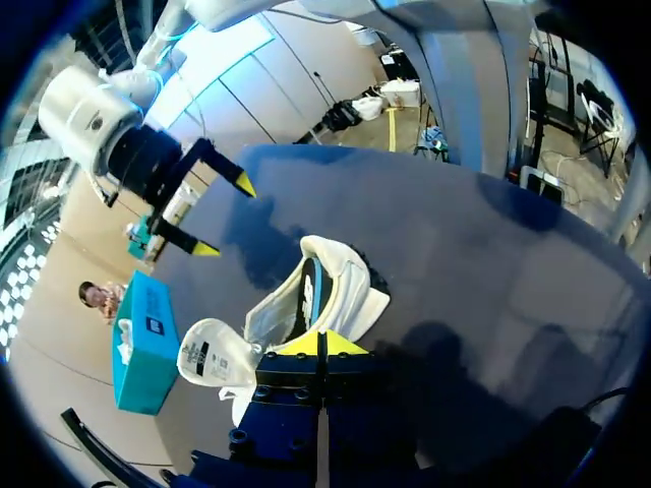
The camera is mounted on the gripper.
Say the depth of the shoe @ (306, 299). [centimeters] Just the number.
22.0
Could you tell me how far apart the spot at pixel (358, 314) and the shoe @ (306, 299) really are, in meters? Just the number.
0.061
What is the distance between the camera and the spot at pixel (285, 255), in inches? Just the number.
15.1
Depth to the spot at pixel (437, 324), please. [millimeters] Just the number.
211
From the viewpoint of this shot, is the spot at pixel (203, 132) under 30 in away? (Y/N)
N
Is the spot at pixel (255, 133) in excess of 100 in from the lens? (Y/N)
N
